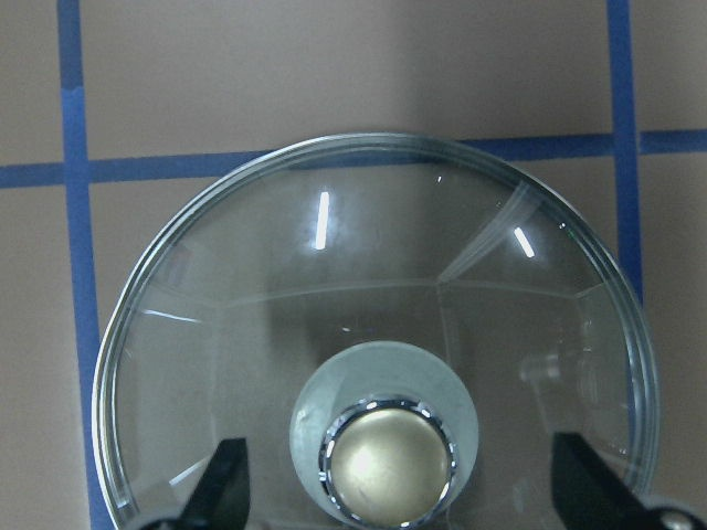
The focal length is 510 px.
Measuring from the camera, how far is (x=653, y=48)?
22.1 cm

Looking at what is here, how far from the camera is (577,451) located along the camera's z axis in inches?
5.21

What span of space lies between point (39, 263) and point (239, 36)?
0.130 metres

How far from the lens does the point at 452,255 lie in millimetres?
222

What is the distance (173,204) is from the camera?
0.220 metres

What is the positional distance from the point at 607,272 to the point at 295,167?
0.468ft

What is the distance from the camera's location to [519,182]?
220 millimetres

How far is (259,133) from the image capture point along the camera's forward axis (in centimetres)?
22.1

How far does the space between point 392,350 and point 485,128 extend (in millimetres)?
106

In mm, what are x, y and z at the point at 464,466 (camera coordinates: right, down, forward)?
(37, 71, 178)

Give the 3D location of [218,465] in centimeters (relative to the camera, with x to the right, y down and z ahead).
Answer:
(-3.5, 5.1, 12.9)

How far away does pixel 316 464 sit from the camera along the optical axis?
0.168 m

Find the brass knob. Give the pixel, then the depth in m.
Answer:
(387, 468), 0.160 m

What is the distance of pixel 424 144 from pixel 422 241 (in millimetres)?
42

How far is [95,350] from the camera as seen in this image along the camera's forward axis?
0.221 m
